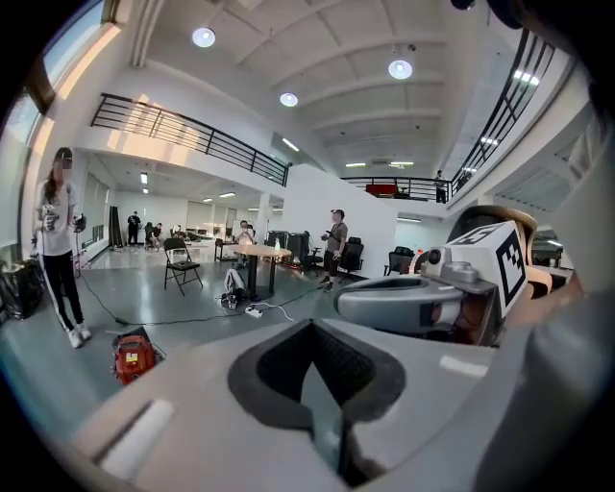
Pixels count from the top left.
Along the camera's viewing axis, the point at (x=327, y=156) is 6.51 m out.
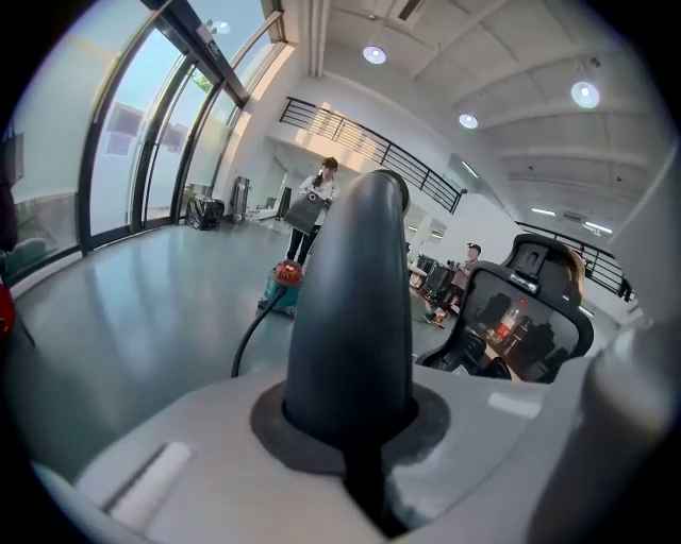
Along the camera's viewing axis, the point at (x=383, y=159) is 3.71 m out.
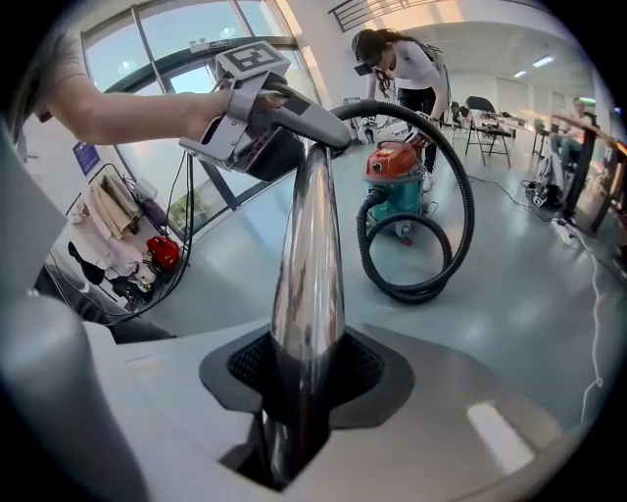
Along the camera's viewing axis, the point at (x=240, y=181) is 2.10 m out.
